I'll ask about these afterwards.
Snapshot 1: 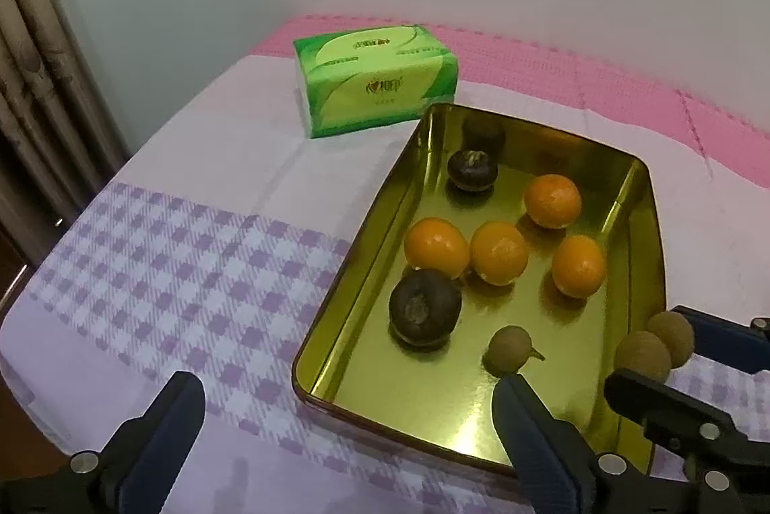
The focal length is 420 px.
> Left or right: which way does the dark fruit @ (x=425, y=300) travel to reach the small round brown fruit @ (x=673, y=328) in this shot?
right
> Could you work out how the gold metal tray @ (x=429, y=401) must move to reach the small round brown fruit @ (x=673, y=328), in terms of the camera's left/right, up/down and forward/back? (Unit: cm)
right by 8.5; up by 4.9; back by 8.7
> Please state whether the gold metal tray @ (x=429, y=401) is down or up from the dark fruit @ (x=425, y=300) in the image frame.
down
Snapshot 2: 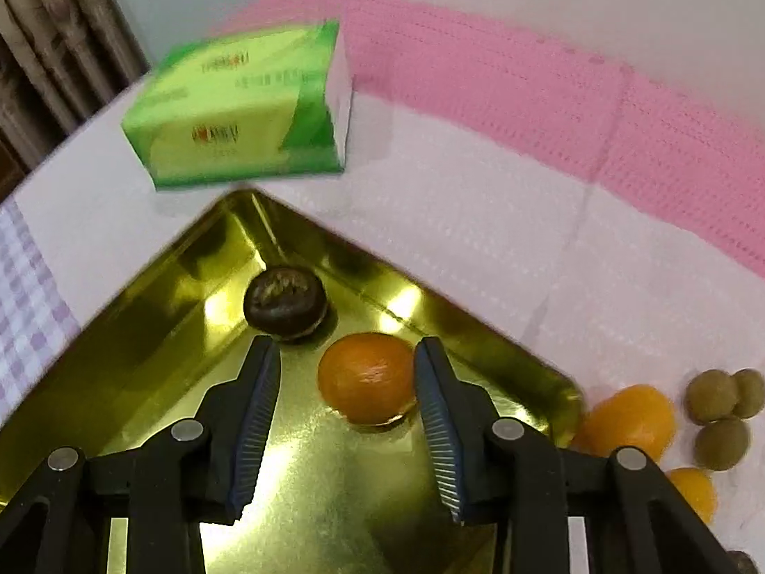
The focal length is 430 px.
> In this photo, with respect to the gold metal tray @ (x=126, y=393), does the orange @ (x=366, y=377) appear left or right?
right
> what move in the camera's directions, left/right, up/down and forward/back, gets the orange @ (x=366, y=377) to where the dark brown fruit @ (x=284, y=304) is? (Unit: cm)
left by 3.4; up by 2.1; forward by 3.5
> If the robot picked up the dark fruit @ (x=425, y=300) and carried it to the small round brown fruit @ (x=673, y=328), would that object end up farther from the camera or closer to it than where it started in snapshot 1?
closer
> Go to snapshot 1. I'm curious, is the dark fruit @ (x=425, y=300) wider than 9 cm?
No.
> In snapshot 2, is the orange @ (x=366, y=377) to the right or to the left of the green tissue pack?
right
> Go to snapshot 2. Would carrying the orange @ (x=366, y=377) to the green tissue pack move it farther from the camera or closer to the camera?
farther
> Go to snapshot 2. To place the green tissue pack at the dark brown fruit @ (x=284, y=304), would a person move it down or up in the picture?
down
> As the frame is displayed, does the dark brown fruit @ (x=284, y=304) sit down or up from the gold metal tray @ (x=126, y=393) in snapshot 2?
up
